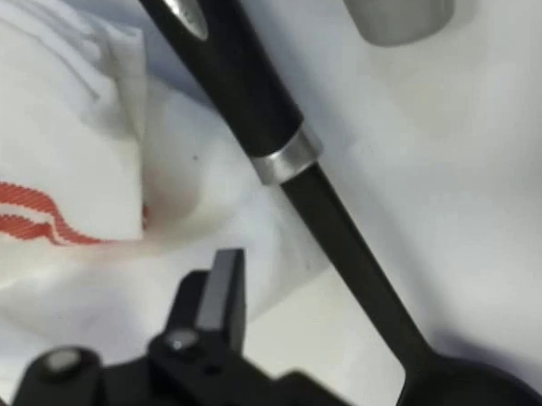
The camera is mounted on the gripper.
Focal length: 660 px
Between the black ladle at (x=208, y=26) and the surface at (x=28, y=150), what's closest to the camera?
The black ladle at (x=208, y=26) is closer.
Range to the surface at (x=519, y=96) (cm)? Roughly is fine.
Its depth is about 23 cm.
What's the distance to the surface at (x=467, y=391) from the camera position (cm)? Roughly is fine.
The surface at (x=467, y=391) sits about 27 cm away.
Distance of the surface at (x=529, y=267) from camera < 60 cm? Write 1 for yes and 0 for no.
1
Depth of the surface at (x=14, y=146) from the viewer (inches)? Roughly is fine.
That's 10 in.
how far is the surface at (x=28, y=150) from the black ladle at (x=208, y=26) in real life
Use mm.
Somewhere around 85 mm.
